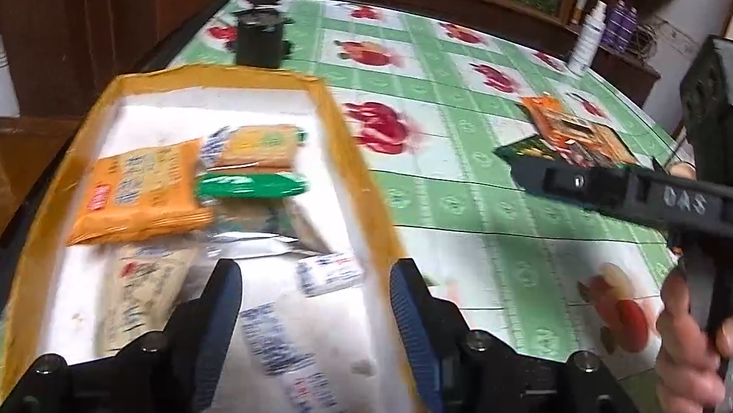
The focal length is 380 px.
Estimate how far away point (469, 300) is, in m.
0.221
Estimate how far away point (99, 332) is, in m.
0.141
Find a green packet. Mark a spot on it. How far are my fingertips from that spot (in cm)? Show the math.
Where the fingertips would meet: pixel (315, 267), depth ≈ 13.1 cm
Green packet: pixel (252, 185), depth ≈ 21.0 cm
Forward = object depth − fingertip depth = 21.0 − 13.1 = 7.9 cm
Right of the fingertips ≈ -3.6 cm
Down from the fingertips ≈ -2.5 cm
Distance = √(forward² + right² + down²) = √(7.9² + (-3.6)² + (-2.5)²) = 9.0 cm
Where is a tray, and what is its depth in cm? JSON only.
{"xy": [350, 150], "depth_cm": 26.1}
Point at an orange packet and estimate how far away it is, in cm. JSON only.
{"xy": [141, 195], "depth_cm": 18.9}
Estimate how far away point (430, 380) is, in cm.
7.1
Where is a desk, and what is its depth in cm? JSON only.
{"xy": [474, 221], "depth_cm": 27.8}
